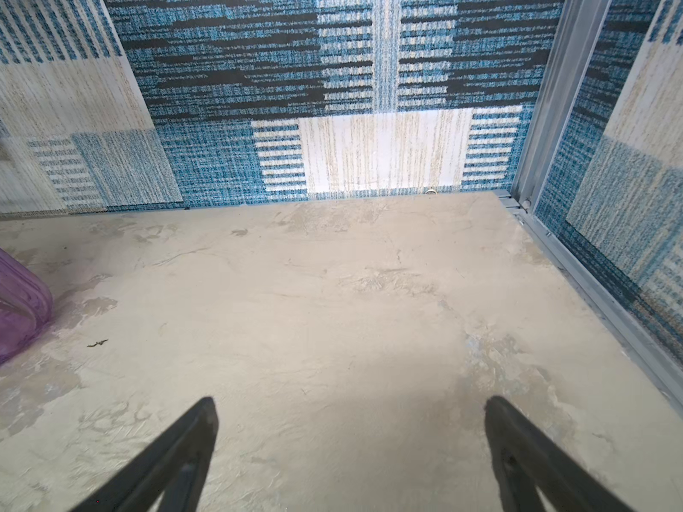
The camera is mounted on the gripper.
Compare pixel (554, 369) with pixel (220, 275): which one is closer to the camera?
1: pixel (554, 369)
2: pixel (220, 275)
1
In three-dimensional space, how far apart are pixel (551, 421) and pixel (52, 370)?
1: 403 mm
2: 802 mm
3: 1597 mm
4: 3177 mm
1
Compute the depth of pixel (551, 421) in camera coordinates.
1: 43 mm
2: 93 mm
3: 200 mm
3
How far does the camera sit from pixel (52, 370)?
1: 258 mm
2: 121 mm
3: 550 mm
1
